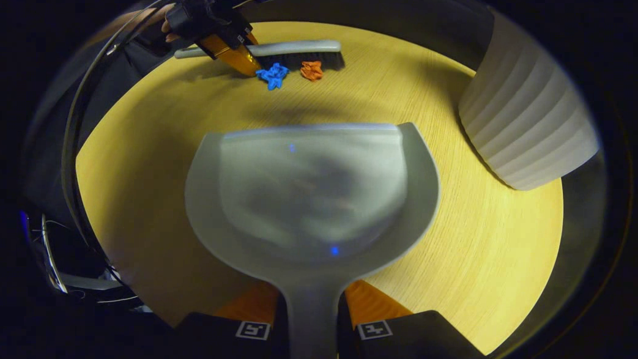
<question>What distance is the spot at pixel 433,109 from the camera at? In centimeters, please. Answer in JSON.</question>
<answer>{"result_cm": 22}</answer>
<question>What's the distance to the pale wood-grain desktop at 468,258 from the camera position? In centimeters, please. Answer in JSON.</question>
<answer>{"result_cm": 14}</answer>
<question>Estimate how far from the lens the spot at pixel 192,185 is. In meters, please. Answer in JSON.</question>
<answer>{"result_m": 0.14}</answer>
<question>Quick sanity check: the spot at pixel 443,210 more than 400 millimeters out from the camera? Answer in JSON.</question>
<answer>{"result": false}</answer>
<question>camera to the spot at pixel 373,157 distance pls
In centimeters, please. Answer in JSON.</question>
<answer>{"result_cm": 17}</answer>
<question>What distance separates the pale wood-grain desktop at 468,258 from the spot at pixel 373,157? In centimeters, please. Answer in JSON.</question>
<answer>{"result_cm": 16}</answer>
